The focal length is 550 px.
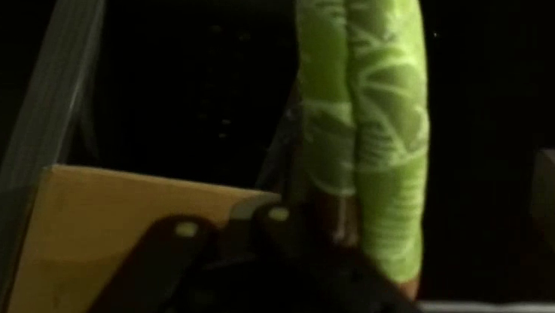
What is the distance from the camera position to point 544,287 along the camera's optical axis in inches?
17.55

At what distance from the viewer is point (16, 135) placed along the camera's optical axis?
0.999 feet

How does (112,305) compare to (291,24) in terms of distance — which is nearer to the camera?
(112,305)

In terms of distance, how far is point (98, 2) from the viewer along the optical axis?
0.342 m

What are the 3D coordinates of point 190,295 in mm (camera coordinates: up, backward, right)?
(-25, -105, -16)

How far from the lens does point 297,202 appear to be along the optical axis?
0.127m

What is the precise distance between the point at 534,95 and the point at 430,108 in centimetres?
24.6

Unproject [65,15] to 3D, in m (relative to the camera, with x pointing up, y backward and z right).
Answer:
(0.084, -0.336, -0.125)

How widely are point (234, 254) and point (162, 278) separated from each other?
0.065ft

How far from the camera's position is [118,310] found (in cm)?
9.3

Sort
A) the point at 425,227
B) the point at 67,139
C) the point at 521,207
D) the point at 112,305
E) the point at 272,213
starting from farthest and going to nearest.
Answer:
the point at 425,227 → the point at 521,207 → the point at 67,139 → the point at 272,213 → the point at 112,305

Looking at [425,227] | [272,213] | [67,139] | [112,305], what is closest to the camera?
[112,305]

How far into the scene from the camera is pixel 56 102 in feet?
1.035

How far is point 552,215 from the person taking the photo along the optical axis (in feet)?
0.500

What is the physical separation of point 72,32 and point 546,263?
1.294 feet

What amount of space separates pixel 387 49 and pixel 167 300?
6.5 cm

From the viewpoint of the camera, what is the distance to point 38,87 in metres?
0.317

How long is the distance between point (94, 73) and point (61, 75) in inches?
1.06

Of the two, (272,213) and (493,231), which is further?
(493,231)

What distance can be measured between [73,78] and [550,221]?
0.264 m

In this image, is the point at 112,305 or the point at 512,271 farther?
the point at 512,271

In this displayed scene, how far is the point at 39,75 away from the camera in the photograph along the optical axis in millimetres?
320

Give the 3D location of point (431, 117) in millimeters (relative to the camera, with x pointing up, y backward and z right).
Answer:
(53, -728, 207)
